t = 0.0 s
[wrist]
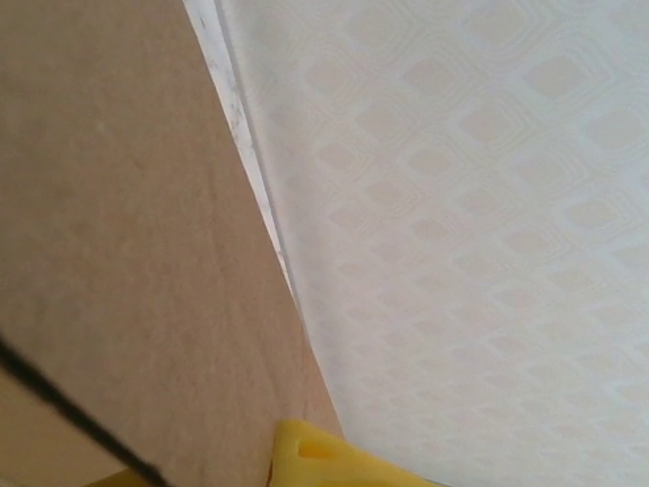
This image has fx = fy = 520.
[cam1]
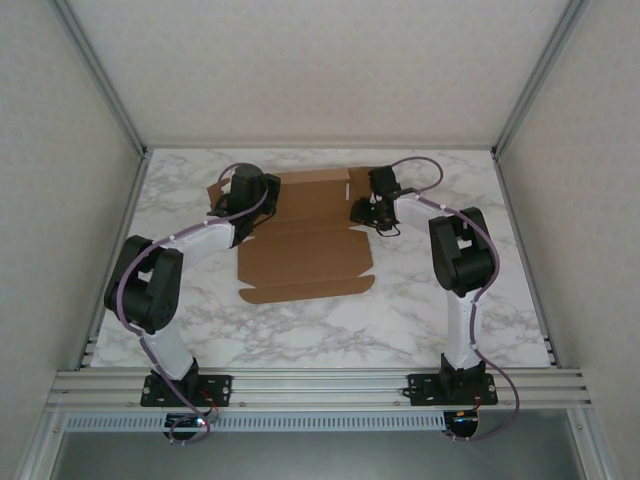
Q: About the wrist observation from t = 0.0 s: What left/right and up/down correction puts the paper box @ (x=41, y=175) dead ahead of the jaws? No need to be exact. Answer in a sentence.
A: Pointing the fingers straight at the paper box @ (x=41, y=175) calls for a shift of 2 centimetres left and 6 centimetres up.
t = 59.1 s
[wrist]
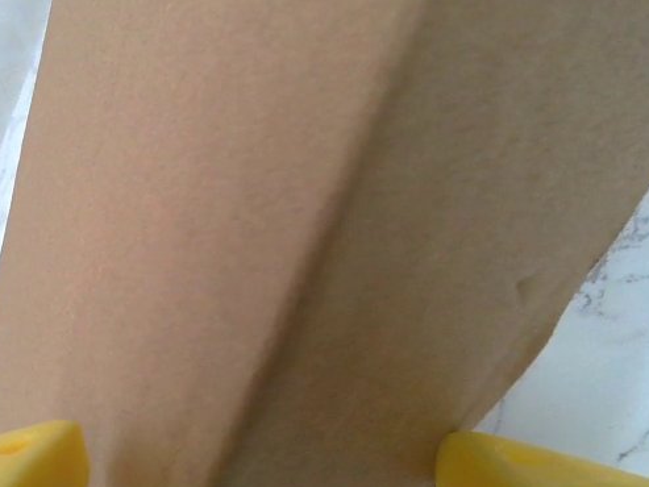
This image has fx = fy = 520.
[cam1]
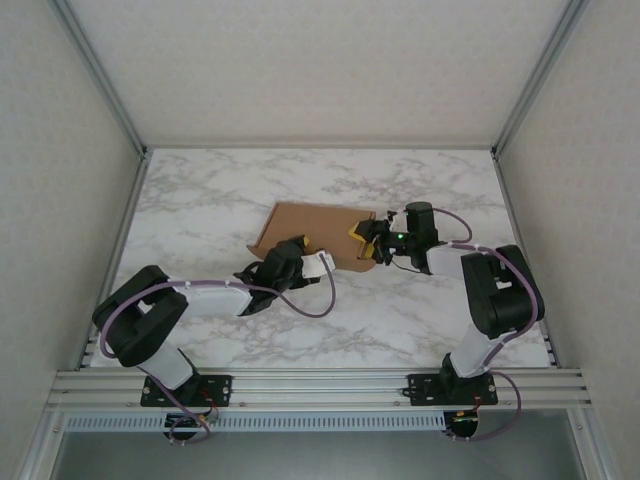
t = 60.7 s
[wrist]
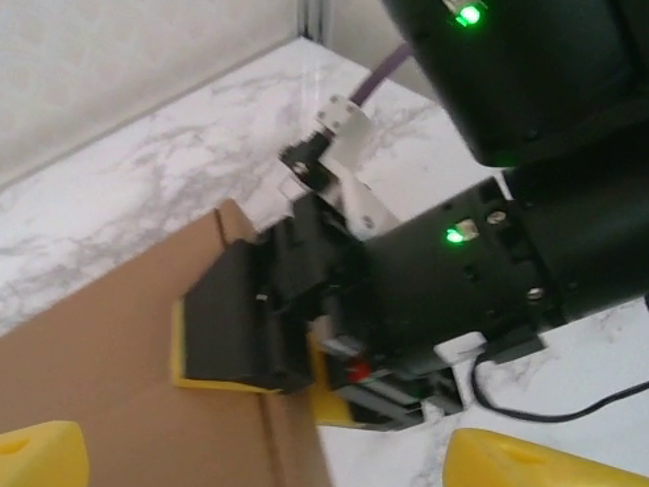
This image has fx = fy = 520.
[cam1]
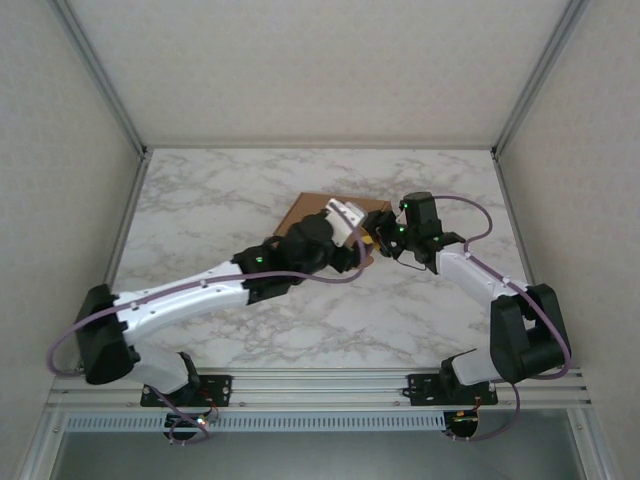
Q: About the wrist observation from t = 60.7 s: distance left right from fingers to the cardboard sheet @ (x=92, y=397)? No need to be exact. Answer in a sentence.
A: The lateral offset of the cardboard sheet @ (x=92, y=397) from the gripper fingertips is 9 centimetres left.
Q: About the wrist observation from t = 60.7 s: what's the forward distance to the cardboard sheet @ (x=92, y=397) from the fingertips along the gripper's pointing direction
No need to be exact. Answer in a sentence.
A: Measured along the approach axis, the fingertips are short of the cardboard sheet @ (x=92, y=397) by 12 centimetres.
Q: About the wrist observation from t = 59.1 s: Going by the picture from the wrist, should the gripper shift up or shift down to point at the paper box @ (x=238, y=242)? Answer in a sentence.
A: Aiming the end effector at the paper box @ (x=238, y=242) requires, in the camera image, a move up.
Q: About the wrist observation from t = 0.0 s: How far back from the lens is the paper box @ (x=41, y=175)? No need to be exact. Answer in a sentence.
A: Measured from the camera, the paper box @ (x=41, y=175) is 5 centimetres away.
